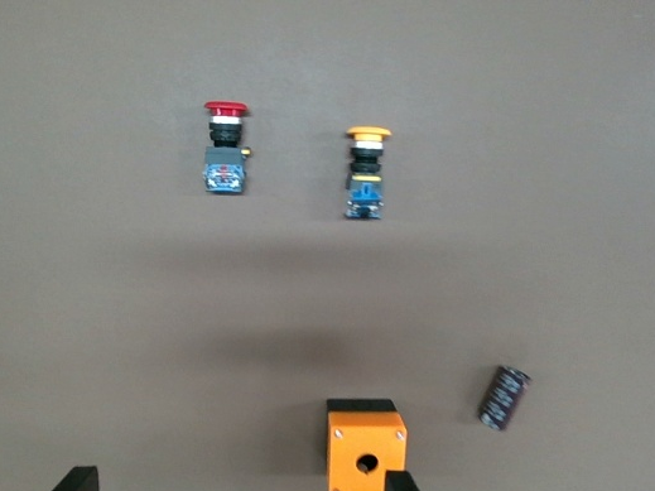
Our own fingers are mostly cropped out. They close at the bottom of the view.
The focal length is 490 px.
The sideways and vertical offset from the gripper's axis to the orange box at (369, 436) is 0.100m to the right and 0.100m down.
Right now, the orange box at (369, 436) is 0.325m from the gripper tips.
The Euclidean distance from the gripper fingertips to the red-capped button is 0.350m.
